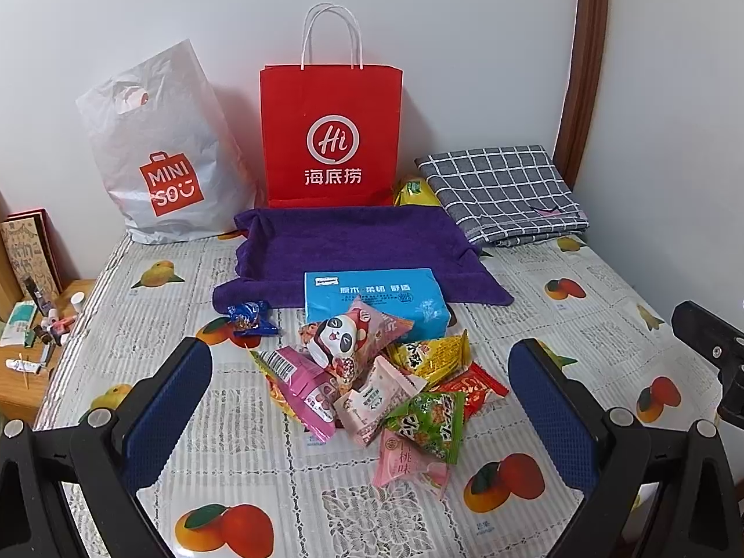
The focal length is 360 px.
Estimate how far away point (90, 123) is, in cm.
43.0
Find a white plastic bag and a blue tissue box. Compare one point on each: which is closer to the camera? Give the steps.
White plastic bag: at (168, 156), depth ≈ 47.7 cm
Blue tissue box: at (407, 292), depth ≈ 39.2 cm
Depths: 39.2 < 47.7
Closer to the camera: blue tissue box
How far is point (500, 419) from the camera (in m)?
0.307
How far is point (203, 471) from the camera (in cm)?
24.6
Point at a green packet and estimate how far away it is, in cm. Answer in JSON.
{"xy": [429, 418], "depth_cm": 26.4}
